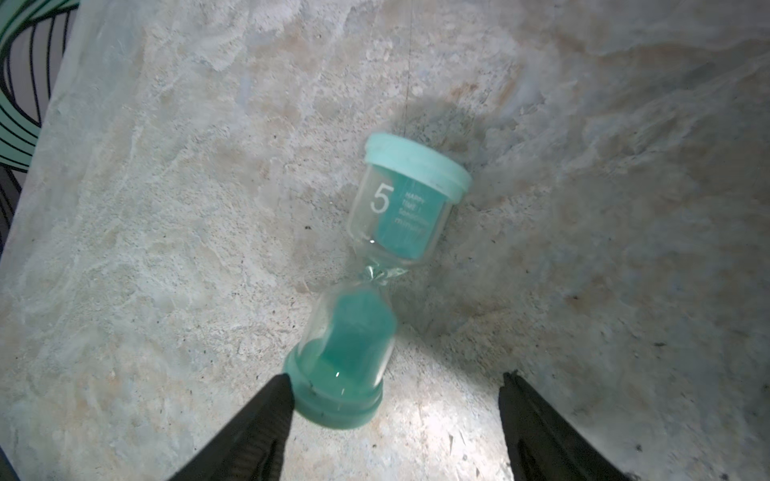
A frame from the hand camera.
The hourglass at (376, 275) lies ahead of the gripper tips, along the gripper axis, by 1.9 in.
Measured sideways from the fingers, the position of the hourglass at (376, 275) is 0.3 in to the left.
